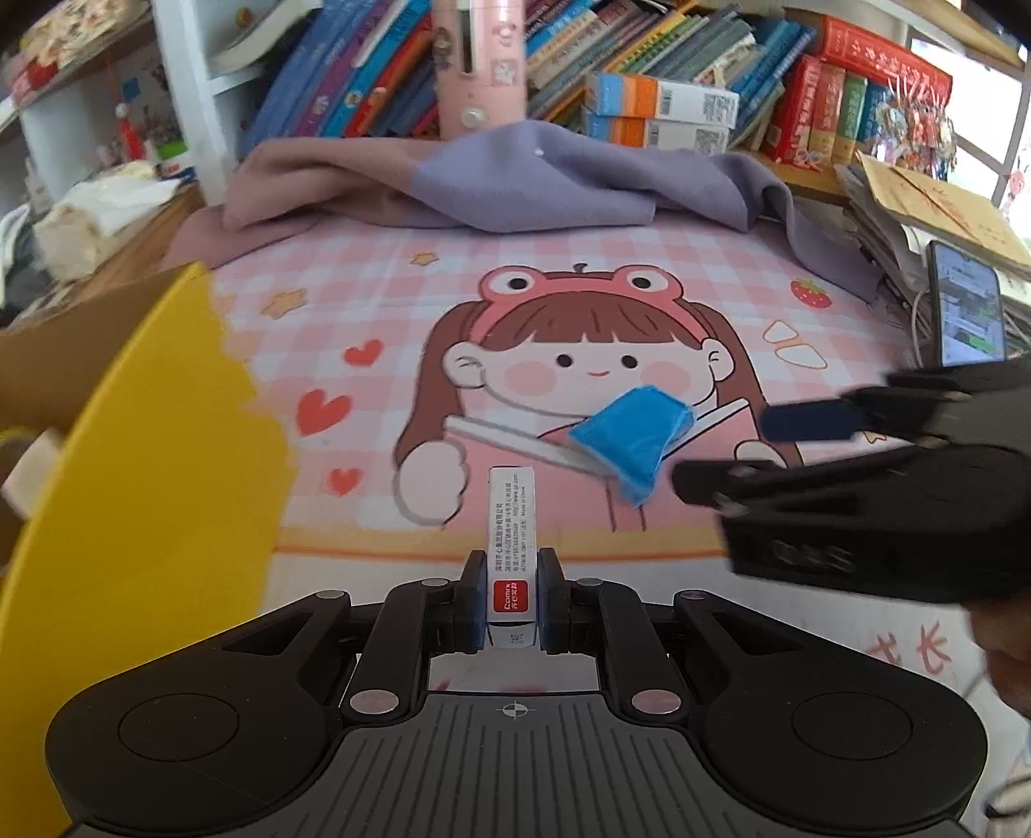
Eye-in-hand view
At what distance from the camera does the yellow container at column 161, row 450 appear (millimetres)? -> 121 mm
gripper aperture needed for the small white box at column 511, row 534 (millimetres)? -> 14 mm
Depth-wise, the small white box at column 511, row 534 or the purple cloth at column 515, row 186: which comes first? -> The small white box
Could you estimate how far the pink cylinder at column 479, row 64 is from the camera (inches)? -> 12.5 in
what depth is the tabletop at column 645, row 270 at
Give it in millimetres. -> 327 mm
